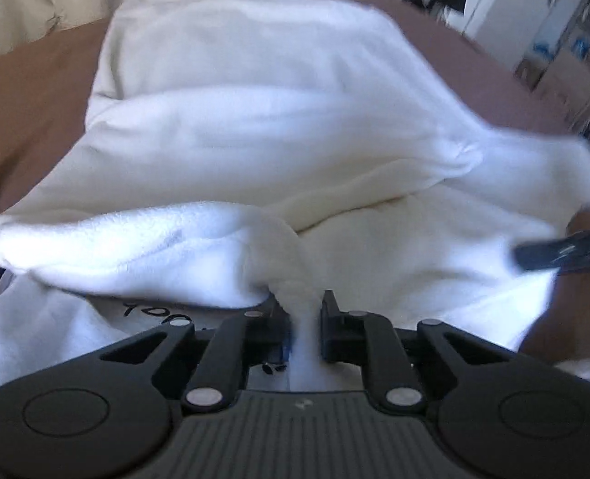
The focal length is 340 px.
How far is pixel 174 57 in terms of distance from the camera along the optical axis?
1.156 ft

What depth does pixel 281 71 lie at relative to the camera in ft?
1.22

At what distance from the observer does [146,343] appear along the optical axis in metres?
0.09

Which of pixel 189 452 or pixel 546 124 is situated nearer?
pixel 189 452

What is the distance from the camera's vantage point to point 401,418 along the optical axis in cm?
5.6

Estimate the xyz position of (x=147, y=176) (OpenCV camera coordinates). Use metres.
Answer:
(-0.120, -0.051, 0.254)

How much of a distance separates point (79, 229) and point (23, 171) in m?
0.18

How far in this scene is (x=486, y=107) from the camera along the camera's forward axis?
1.630ft

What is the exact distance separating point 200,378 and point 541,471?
0.234 feet

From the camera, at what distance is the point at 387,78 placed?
0.41 metres

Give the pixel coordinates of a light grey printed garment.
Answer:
(24, 339)

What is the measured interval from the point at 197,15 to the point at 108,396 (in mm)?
506

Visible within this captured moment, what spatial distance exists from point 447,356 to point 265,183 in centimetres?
21.8

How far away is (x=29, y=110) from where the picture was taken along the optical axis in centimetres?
28.2

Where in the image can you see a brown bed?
[1, 119]

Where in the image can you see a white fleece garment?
[261, 133]

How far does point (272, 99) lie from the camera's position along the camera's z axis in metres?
0.32

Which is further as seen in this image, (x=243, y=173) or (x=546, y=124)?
(x=546, y=124)

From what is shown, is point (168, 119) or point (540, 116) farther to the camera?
point (540, 116)

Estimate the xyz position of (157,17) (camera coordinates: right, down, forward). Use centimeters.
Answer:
(-20.2, -32.2, 39.0)
